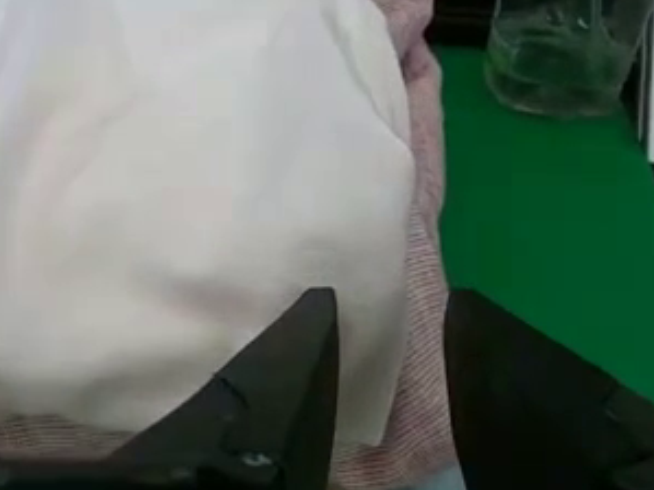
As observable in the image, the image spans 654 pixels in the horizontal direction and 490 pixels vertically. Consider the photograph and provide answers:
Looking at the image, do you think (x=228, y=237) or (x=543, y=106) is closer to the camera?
(x=228, y=237)

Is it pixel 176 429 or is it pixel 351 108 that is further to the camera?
pixel 351 108

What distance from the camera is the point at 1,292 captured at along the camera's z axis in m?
0.119

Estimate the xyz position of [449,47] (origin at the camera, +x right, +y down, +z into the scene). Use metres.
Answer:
(0.079, -0.128, 0.452)

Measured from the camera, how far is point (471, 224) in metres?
0.337

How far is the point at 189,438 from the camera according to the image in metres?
0.063

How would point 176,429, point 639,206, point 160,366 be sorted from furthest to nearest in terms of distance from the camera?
point 639,206, point 160,366, point 176,429

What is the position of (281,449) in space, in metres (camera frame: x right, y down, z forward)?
(-0.004, 0.017, 0.062)

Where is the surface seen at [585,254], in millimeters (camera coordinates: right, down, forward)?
(117, 4, 326)

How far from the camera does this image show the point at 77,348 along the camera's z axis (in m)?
0.118

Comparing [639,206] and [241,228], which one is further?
[639,206]

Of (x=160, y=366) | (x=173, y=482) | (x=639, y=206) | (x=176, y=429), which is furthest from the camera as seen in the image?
(x=639, y=206)

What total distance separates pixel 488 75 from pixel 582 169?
0.265 ft

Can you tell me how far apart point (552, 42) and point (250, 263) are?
0.320 metres

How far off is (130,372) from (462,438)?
0.183 ft

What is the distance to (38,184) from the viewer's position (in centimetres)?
12.7

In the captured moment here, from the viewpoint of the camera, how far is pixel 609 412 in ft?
0.227

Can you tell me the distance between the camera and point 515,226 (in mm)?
337

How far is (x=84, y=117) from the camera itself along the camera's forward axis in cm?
13.4

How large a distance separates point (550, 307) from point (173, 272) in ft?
0.722

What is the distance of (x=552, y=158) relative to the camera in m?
0.372

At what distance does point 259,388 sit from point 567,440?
3.0cm

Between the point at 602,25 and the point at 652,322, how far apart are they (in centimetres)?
17.2
